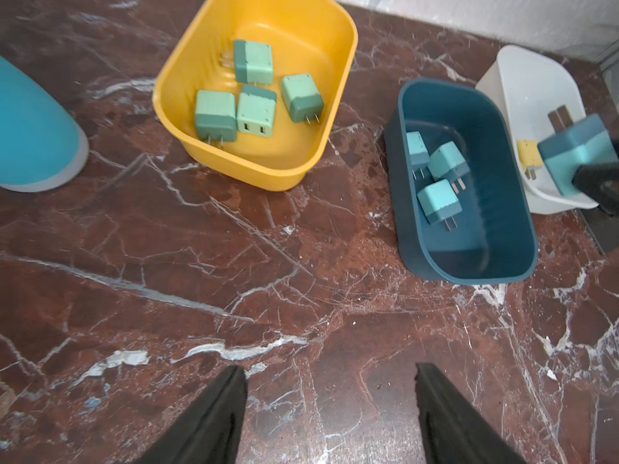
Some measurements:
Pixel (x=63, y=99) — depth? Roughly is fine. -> Depth: 29 centimetres.
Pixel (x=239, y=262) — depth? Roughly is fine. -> Depth: 28 centimetres.
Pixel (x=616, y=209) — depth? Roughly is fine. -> Depth: 16 centimetres.
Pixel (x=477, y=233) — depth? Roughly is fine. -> Depth: 35 centimetres.
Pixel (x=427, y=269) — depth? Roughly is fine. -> Depth: 27 centimetres.
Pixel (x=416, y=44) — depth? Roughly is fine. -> Depth: 43 centimetres.
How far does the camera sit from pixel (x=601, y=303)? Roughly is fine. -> 37 centimetres.
